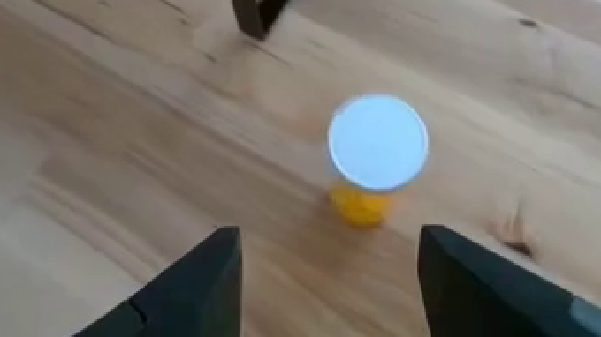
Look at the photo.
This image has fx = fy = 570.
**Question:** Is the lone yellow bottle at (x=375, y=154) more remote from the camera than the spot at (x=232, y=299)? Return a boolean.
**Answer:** true

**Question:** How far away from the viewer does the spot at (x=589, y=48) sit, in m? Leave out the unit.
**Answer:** 0.230

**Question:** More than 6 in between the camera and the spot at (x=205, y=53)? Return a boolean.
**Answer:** true

